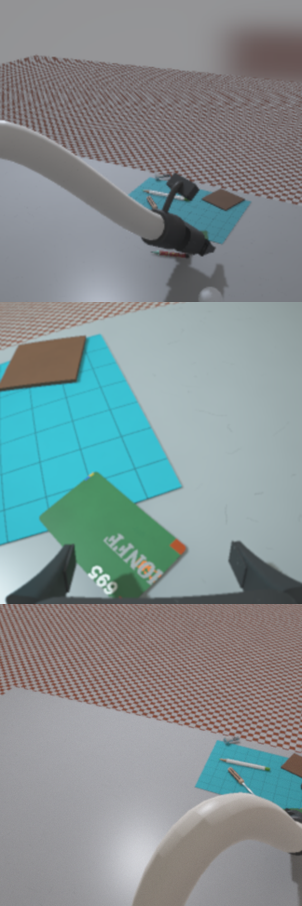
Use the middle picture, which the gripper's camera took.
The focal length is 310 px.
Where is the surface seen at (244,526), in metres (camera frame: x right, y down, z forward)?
(0.061, 0.047, 0.189)

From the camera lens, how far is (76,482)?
213mm

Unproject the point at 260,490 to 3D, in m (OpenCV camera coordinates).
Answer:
(0.077, 0.026, 0.205)

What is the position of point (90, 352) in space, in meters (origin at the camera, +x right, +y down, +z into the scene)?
(-0.066, -0.109, 0.318)

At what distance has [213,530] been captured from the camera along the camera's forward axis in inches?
7.43

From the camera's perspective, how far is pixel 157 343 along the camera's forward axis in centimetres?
32.7

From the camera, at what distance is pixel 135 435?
0.784 ft

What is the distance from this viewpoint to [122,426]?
0.806 feet

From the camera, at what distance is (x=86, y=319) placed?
188.6 centimetres

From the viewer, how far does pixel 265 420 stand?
24.7cm

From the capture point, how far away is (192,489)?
209 millimetres

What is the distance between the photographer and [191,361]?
0.302 metres
